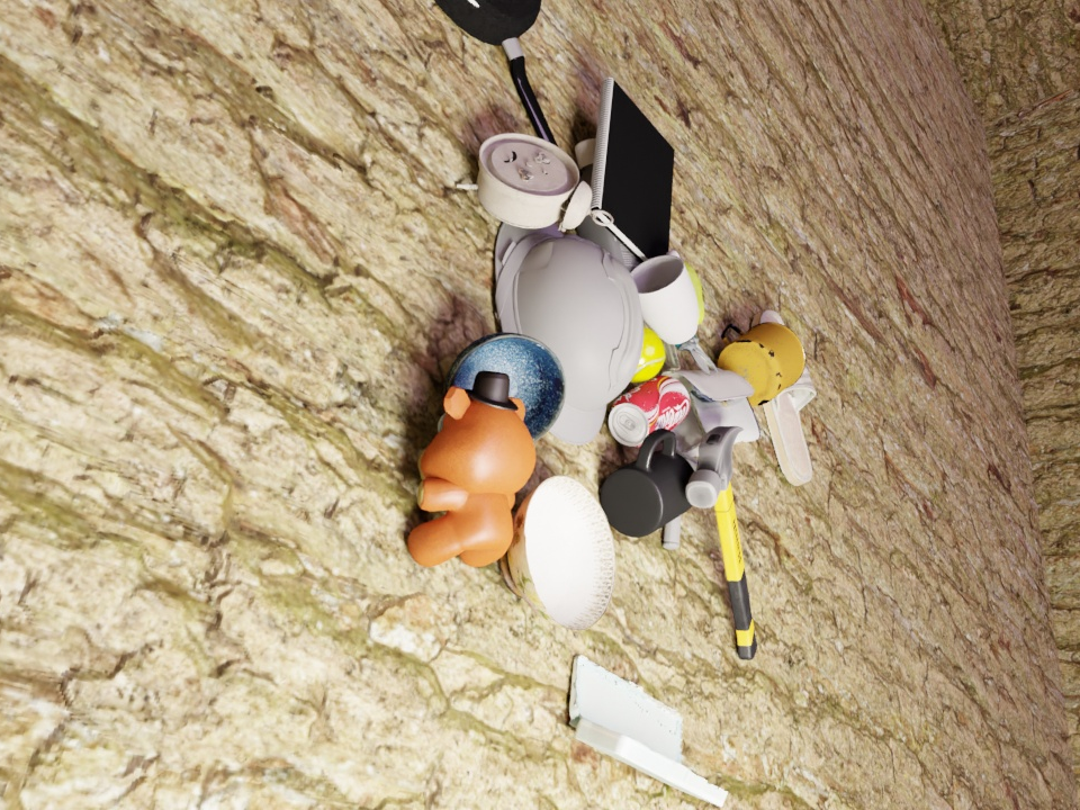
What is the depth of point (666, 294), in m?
1.188
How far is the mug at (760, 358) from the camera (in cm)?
144.4
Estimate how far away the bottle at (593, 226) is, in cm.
123.7
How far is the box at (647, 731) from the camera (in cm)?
104.6
